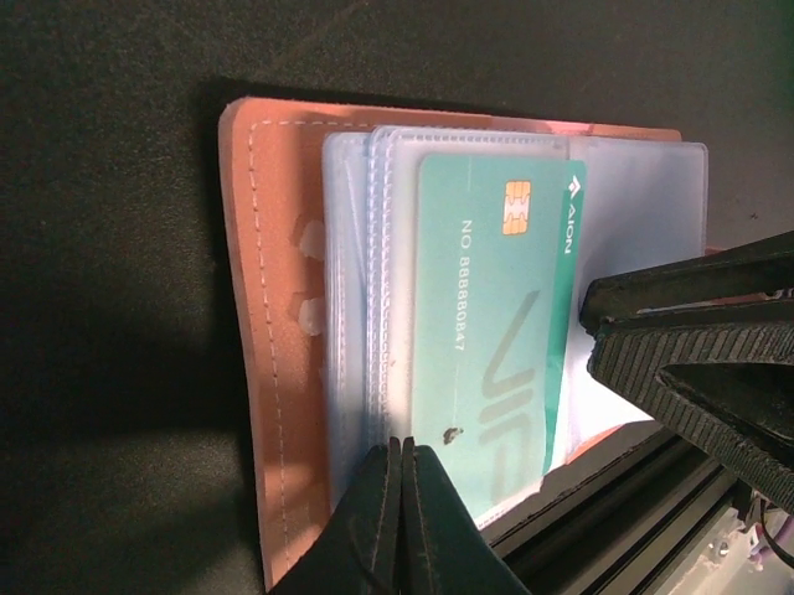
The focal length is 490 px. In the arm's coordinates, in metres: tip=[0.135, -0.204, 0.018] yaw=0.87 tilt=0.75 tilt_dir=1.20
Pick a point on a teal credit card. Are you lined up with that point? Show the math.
Teal credit card: pixel (498, 226)
Where the gripper would land if lowered straight down: (366, 445)
Offset right in the image ~ 0.023 m
Offset up in the image ~ 0.047 m
Image right, in the arm's axes = (cos(yaw), sin(yaw)) = (cos(0.87), sin(0.87)) = (0.645, 0.764)
Image up, in the arm's axes = (-sin(yaw), cos(yaw)) = (-0.764, 0.645)
Move = offset right * image right + offset up * image up = 0.023 * (0.645, 0.764) + 0.047 * (-0.764, 0.645) = (-0.021, 0.048) m
Goal = tip + move = (0.135, -0.204) + (-0.021, 0.048) = (0.114, -0.156) m
Distance to move = sqrt((-0.021)**2 + 0.048**2) = 0.052 m
Lined up (within 0.02 m)? 0.052 >= 0.02, so no
